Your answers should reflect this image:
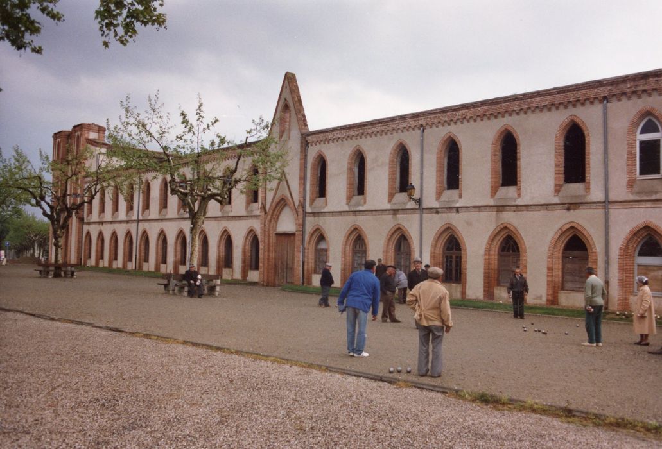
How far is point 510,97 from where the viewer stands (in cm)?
2330

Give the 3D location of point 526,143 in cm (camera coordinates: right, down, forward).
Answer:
(794, -329, 2291)

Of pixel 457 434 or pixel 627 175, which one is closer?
pixel 457 434

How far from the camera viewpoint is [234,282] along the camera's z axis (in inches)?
1324

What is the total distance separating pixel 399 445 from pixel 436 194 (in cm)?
2076

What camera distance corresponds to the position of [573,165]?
21.9m

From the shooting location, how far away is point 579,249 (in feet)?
70.4

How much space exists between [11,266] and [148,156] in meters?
37.3

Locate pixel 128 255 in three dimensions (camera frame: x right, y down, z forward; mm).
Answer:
(-16740, 2577, 46750)

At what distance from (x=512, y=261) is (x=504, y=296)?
1.49 metres

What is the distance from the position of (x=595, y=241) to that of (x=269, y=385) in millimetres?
16690

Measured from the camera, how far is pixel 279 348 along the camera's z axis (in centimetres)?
1121

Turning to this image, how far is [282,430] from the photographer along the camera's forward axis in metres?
5.99

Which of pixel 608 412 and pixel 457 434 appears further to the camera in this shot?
pixel 608 412

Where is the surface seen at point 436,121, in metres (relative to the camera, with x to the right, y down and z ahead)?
(4.86, -4.73, 25.92)

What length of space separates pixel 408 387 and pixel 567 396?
2209 millimetres

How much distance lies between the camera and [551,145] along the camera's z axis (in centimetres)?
2219

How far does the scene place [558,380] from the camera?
8.94 metres

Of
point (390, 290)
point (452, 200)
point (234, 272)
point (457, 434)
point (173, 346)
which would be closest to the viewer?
point (457, 434)

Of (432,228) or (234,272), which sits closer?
(432,228)

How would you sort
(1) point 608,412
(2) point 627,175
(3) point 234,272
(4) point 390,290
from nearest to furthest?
(1) point 608,412
(4) point 390,290
(2) point 627,175
(3) point 234,272

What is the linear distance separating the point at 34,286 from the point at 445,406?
23.8 m

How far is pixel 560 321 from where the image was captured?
59.9ft
